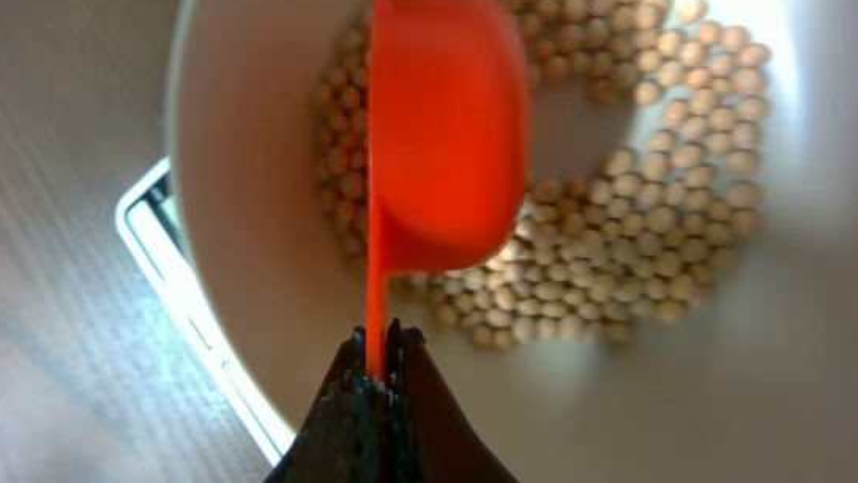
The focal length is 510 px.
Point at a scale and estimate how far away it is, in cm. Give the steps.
Position in the image: (145, 207)
Edges: (137, 181), (257, 444)
Apparent size = sqrt((257 - 137)^2 + (444 - 181)^2) = 289 px
Physical size: about 11.5 cm
Depth = focal length * physical size / apparent size = 510 * 11.5 / 289 = 20.3 cm
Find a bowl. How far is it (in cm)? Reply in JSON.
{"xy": [727, 401], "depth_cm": 11.9}
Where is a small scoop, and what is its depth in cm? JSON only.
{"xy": [447, 65], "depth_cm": 9.1}
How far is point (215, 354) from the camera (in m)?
0.203
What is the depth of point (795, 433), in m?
0.106
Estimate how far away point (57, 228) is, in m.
0.232
